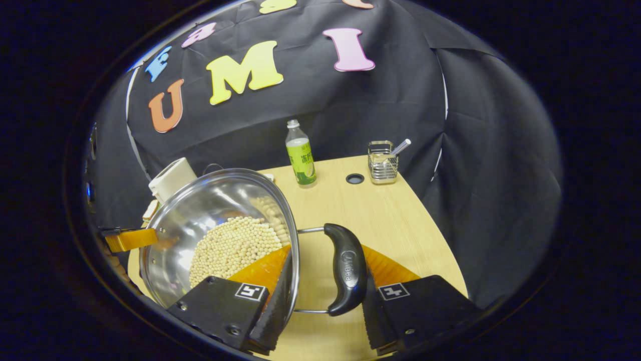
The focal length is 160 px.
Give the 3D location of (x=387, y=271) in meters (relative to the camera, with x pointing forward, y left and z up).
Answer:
(0.086, -0.043, -0.065)

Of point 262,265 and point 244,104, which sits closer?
point 262,265

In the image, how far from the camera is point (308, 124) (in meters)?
0.641

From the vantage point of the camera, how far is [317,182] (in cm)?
50.3

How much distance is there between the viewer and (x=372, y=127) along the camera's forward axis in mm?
652

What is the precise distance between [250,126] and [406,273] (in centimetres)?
74.4

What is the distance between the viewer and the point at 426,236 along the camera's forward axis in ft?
0.885

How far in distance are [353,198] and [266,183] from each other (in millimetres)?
285

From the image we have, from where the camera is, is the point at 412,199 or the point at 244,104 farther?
the point at 244,104

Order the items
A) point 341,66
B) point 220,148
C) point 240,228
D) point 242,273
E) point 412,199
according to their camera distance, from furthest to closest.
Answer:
point 220,148
point 341,66
point 412,199
point 240,228
point 242,273

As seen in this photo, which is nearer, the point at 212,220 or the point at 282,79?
the point at 212,220

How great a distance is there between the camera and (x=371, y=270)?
90 millimetres

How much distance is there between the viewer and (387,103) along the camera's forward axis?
1.906 feet

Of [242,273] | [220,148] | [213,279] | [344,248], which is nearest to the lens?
[213,279]

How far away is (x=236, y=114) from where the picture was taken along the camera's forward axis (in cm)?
57.8

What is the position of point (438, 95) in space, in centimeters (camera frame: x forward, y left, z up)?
(49.8, -55.3, 48.1)

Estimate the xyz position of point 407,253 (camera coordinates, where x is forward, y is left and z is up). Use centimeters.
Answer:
(25.0, -16.4, -15.0)

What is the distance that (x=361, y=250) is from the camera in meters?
0.107

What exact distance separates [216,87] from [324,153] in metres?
0.641

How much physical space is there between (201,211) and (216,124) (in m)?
0.598

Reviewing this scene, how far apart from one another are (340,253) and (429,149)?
0.858 meters

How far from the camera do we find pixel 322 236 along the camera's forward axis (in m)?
0.327

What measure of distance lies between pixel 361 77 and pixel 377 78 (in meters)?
0.073
